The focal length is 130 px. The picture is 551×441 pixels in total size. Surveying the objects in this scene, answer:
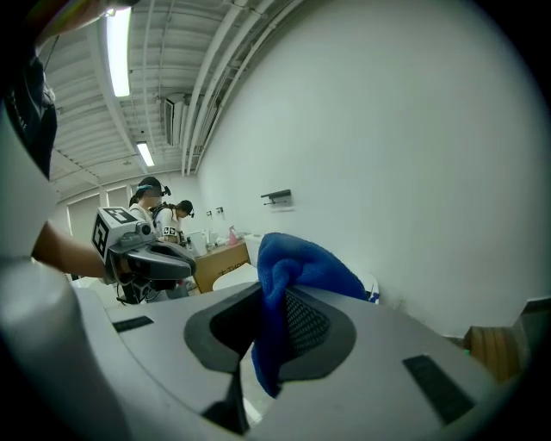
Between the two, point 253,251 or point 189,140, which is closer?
point 253,251

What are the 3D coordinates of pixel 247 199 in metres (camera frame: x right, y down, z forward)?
(-0.348, -0.273, 1.622)

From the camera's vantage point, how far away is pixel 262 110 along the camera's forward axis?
1039mm

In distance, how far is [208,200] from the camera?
10.848 feet

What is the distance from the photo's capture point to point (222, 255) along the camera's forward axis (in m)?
1.242

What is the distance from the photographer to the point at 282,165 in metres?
1.034

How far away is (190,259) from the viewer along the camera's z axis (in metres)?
0.170

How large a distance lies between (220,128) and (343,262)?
8.251 feet

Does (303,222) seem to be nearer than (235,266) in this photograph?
Yes

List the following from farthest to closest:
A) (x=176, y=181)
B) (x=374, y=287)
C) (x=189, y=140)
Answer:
1. (x=176, y=181)
2. (x=189, y=140)
3. (x=374, y=287)

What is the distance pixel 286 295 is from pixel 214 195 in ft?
10.011

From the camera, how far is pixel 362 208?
65.4 cm

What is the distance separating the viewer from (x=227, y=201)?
7.172ft

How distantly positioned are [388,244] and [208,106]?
2.666 meters

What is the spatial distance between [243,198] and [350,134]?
1.415m

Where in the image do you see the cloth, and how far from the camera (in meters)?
(293, 267), 0.098 meters

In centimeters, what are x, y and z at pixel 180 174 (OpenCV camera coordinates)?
(-335.3, -165.1, 388.3)

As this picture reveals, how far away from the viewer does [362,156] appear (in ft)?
1.908
